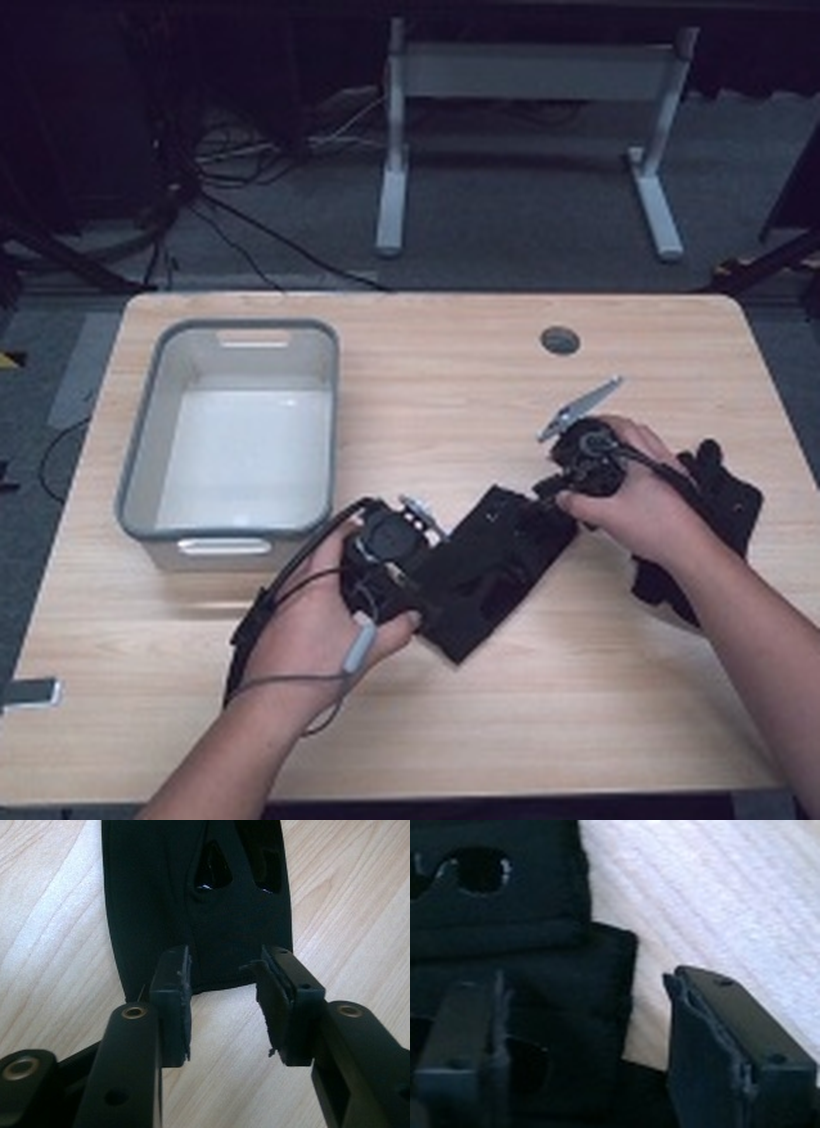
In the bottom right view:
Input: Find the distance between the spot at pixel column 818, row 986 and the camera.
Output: 5 inches.
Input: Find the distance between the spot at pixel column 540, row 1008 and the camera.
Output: 4 inches.
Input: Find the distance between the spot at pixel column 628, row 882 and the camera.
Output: 5 inches.
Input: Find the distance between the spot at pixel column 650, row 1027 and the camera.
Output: 4 inches.
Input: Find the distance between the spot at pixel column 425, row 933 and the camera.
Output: 4 inches.
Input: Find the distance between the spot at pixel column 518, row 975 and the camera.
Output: 4 inches.
